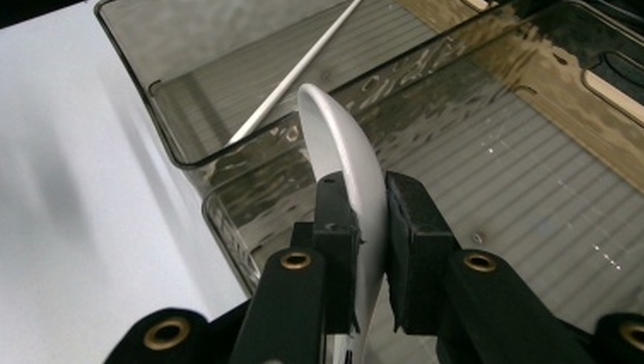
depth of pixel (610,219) 9.1 inches
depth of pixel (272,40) 12.9 inches
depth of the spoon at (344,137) 3.9 inches
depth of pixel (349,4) 13.7 inches
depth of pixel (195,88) 12.0 inches
